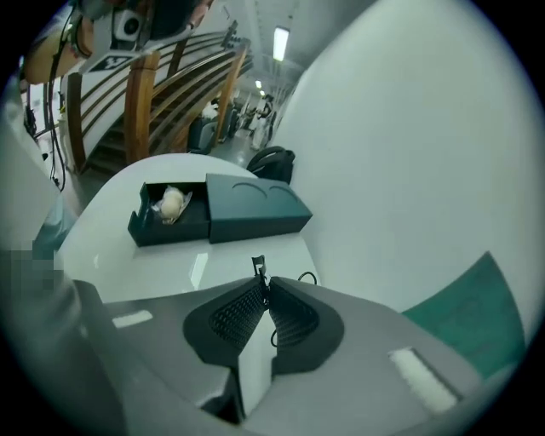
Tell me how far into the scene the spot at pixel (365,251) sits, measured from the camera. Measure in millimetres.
184 millimetres
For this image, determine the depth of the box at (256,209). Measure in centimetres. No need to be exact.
25 centimetres
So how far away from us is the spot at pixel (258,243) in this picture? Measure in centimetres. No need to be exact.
27 centimetres
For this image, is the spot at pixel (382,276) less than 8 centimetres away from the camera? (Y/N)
N
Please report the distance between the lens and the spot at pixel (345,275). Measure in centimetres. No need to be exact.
21 centimetres
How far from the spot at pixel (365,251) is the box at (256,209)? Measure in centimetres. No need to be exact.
21 centimetres
